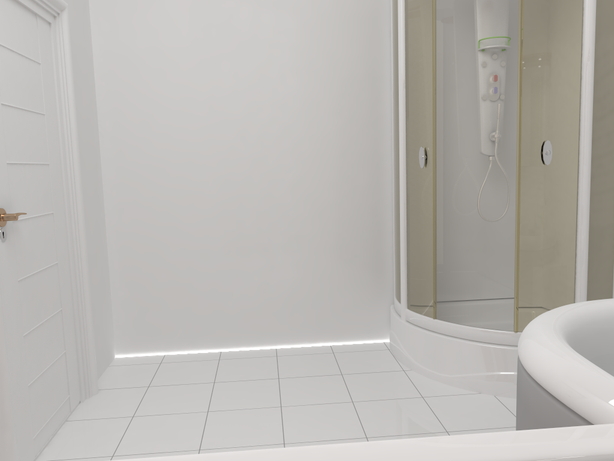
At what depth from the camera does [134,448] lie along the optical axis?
212 cm

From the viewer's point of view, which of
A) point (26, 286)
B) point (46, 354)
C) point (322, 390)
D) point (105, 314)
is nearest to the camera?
point (26, 286)

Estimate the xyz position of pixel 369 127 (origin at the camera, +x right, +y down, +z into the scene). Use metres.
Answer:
(0.37, -0.61, 3.15)

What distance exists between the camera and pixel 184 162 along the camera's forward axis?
10.1ft

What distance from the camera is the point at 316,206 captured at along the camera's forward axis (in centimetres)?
317

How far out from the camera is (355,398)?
8.22ft

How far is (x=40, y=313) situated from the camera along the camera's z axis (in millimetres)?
2143

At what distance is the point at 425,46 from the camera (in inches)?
102

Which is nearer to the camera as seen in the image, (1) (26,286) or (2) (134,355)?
(1) (26,286)

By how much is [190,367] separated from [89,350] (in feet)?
1.92

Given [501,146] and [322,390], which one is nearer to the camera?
[322,390]

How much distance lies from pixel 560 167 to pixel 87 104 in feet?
7.79

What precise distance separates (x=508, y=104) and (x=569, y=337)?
2104 millimetres

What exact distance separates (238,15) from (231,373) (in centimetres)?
199

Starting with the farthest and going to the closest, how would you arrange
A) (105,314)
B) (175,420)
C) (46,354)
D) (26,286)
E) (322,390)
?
(105,314) > (322,390) > (175,420) > (46,354) > (26,286)

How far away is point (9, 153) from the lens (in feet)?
6.33

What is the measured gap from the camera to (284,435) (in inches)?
86.0

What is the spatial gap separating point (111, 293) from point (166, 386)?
74 centimetres

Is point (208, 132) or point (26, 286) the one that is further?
point (208, 132)

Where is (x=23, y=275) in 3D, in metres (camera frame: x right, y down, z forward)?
(-1.07, 0.17, 2.01)

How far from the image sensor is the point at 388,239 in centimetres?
323

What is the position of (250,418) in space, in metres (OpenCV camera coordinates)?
(-0.25, 0.83, 2.34)

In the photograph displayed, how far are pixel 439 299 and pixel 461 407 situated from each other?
3.21 ft
